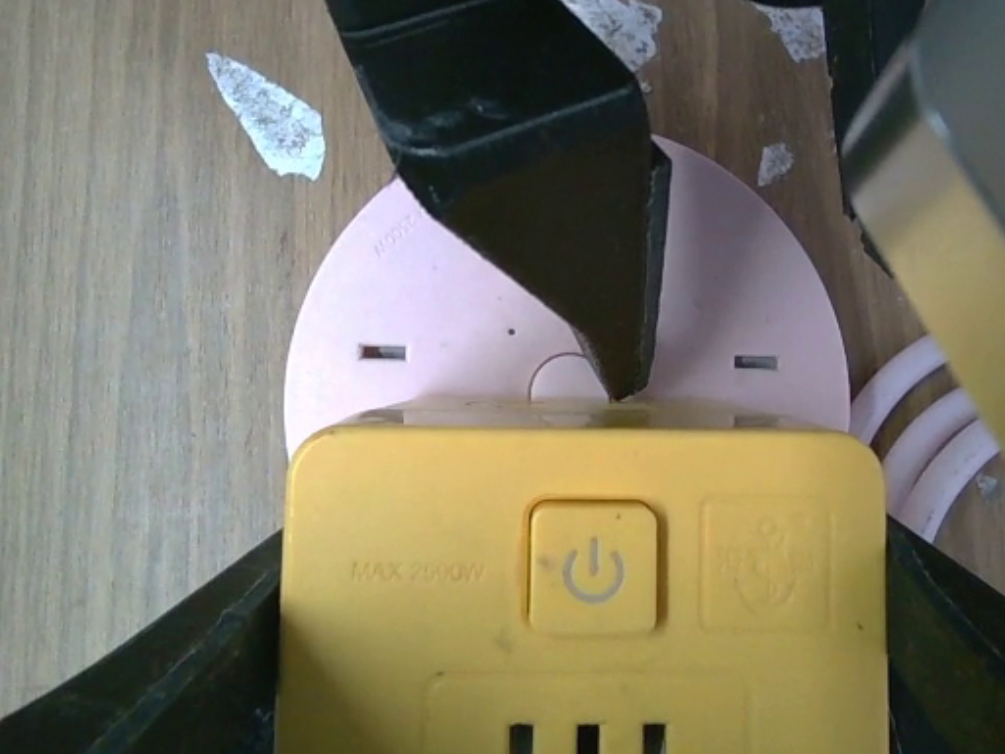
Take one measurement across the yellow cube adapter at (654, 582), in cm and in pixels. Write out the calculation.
Physical span: about 5.8 cm
Endpoints: (283, 582), (882, 582)
Span in pixels = 882 - 283 = 599 px
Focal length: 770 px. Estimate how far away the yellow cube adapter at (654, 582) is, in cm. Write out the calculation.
Distance from the camera = focal length * physical span / span in pixels = 770 * 5.8 / 599 = 7.5 cm
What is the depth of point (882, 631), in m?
0.074
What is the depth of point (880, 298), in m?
0.169
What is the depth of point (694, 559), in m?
0.075
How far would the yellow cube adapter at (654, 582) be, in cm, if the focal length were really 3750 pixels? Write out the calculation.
Distance from the camera = focal length * physical span / span in pixels = 3750 * 5.8 / 599 = 36.3 cm
